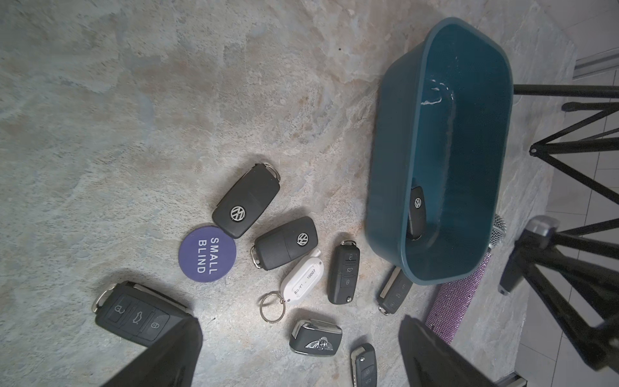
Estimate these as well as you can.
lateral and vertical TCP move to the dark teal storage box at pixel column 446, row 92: Right 0.201 metres, up 0.081 metres
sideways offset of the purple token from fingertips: Left 0.081 metres
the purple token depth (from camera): 0.188 metres
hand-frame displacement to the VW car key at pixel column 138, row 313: Left 0.120 metres, down 0.053 metres, forward 0.046 metres
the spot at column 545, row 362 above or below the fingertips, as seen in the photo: Below
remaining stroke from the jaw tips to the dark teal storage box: 0.270 metres
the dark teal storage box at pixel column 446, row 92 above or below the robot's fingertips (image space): Above
